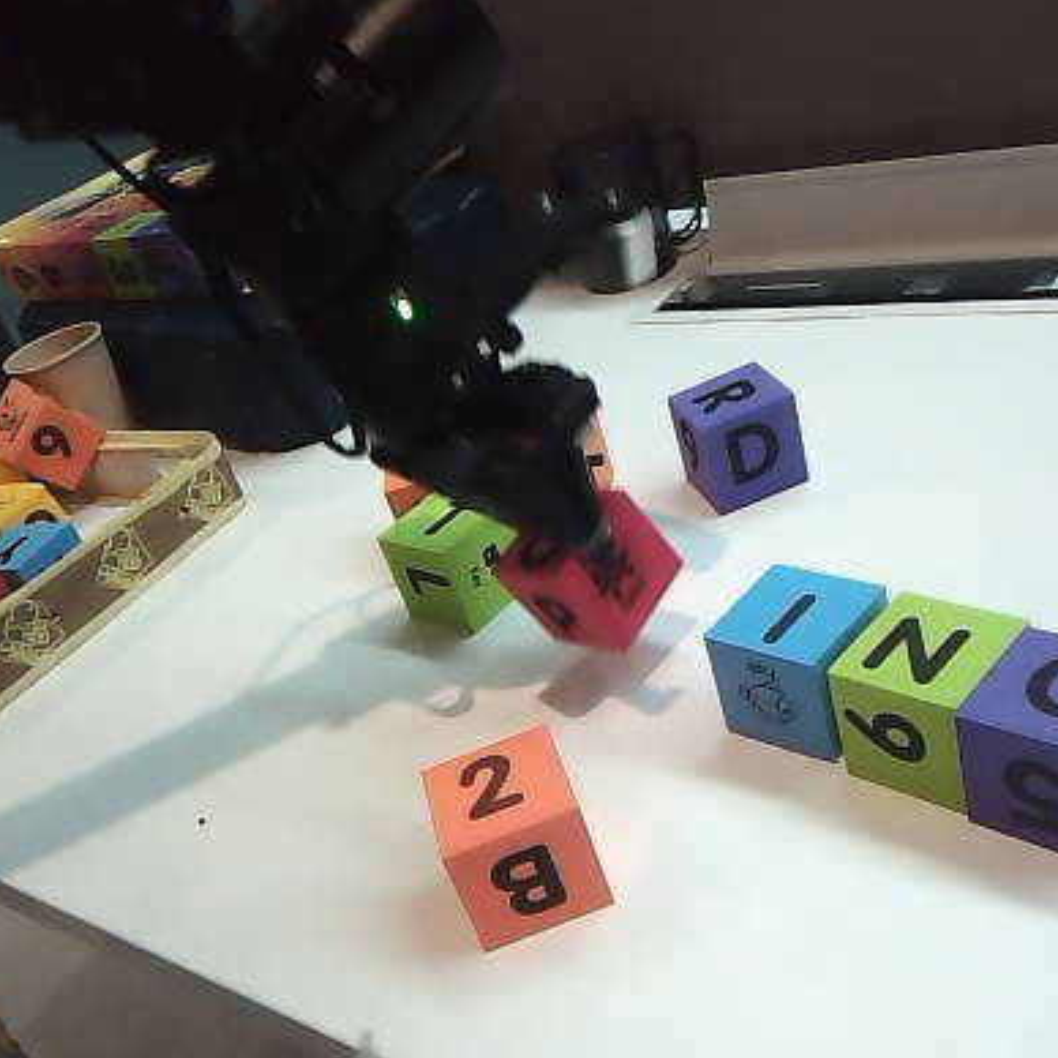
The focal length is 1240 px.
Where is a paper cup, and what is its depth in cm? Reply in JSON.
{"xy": [64, 377], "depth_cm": 89.3}
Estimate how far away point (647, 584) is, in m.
0.524
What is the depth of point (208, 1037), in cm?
145.4
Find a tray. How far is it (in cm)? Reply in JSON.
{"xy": [36, 625], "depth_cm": 71.2}
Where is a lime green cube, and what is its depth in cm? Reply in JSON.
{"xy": [925, 696], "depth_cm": 41.1}
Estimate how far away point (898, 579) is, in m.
0.549
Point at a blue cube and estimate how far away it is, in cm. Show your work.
Position in the image: (792, 655)
Endpoints: (758, 741), (810, 572)
Apparent size = sqrt((810 - 758)^2 + (741 - 572)^2) = 177 px
Real size: about 6.9 cm
Distance from the camera = focal length * real size / apparent size = 1240 * 6.9 / 177 = 48.3 cm
